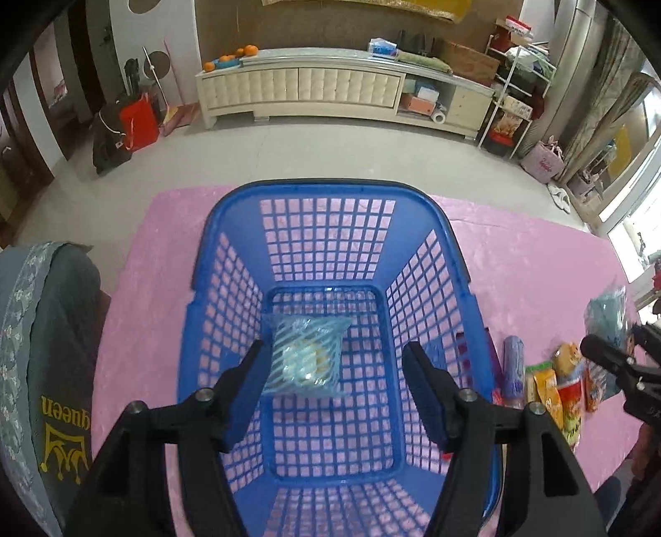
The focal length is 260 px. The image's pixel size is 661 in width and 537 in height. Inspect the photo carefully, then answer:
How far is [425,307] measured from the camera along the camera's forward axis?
0.210 metres

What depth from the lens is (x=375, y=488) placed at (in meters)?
0.178

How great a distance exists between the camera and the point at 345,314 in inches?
10.75

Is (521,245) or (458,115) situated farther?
(458,115)

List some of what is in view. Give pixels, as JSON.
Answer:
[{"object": "blue mesh basket", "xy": [331, 231]}]

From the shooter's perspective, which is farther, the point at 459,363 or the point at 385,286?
the point at 385,286

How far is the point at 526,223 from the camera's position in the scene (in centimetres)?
37.7

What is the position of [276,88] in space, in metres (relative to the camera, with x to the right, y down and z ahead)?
(-0.283, -0.944, 1.076)

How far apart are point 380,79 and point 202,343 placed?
1.407m

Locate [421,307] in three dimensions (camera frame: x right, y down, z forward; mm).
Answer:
(75, 32, 200)

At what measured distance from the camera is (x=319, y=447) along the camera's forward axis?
0.655 ft

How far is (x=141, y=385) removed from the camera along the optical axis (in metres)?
0.209

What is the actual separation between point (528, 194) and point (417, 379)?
5.336 feet

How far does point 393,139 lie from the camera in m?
1.216

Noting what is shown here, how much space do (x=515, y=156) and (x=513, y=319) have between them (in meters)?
1.694

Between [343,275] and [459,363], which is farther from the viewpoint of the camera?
[343,275]

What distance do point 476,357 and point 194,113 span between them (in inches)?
75.69

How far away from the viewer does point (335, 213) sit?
0.208 m
